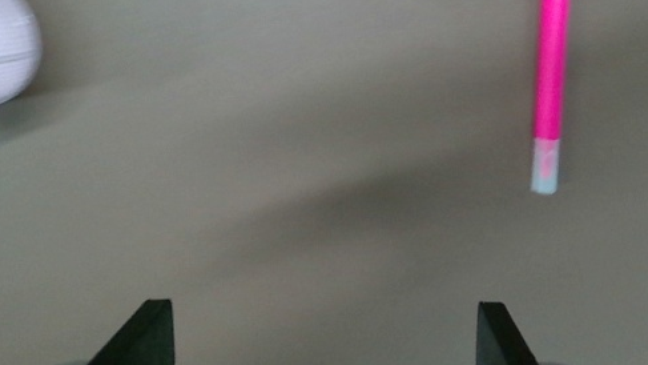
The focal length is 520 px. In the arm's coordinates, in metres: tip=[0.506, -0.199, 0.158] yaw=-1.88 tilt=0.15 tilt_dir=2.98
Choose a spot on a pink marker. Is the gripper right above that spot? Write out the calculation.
Pink marker: pixel (552, 83)
Where the gripper would land: (336, 158)
Offset right in the image ≈ 0.130 m
Offset up in the image ≈ 0.044 m
Image right, in the arm's axes = (cos(yaw), sin(yaw)) = (cos(-1.88), sin(-1.88)) = (-0.304, -0.953)
Image up, in the arm's axes = (-sin(yaw), cos(yaw)) = (0.953, -0.304)
Move = offset right * image right + offset up * image up = 0.130 * (-0.304, -0.953) + 0.044 * (0.953, -0.304) = (0.002, -0.137) m
New position = tip + move = (0.506, -0.199) + (0.002, -0.137) = (0.508, -0.336) m
Length of the move = sqrt(0.002^2 + (-0.137)^2) = 0.137 m
Lined up (within 0.02 m)? 0.137 >= 0.02, so no
